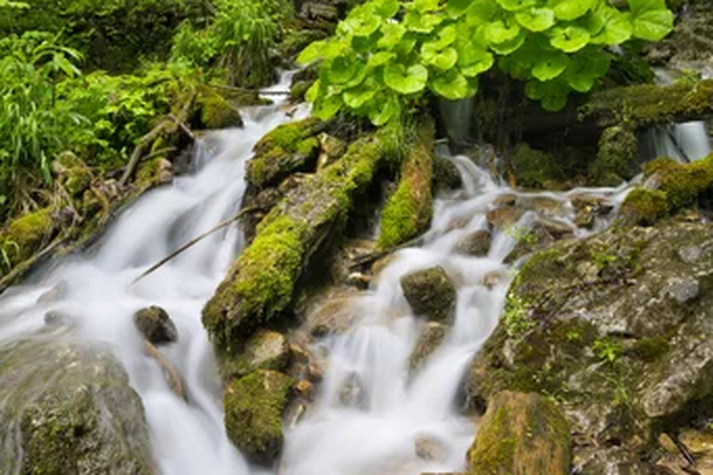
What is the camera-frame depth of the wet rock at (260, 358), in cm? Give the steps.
Edges: (222, 366), (290, 352)
Real size across the line of sight ≈ 38.9 cm
Size in pixels = √((290 − 222)² + (366 − 352)²) = 69 px
Focal length ≈ 610 px
Depth = focal length × real size ÷ size in pixels = 610 × 38.9 ÷ 69 = 343.9 cm
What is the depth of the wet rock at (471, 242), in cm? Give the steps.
Edges: (456, 244), (491, 244)
Real size across the line of sight ≈ 24.1 cm
Size in pixels = 491 − 456 = 35 px
Depth = focal length × real size ÷ size in pixels = 610 × 24.1 ÷ 35 = 420.0 cm
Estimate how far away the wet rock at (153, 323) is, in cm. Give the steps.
Edges: (144, 307), (166, 345)
Real size across the line of sight ≈ 27.3 cm
Size in pixels = √((166 − 144)² + (345 − 307)²) = 44 px
Depth = focal length × real size ÷ size in pixels = 610 × 27.3 ÷ 44 = 378.5 cm
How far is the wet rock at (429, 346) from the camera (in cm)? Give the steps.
Edges: (437, 322), (413, 372)
Real size across the line of sight ≈ 32.2 cm
Size in pixels = √((437 − 413)² + (372 − 322)²) = 55 px
Depth = focal length × real size ÷ size in pixels = 610 × 32.2 ÷ 55 = 357.1 cm
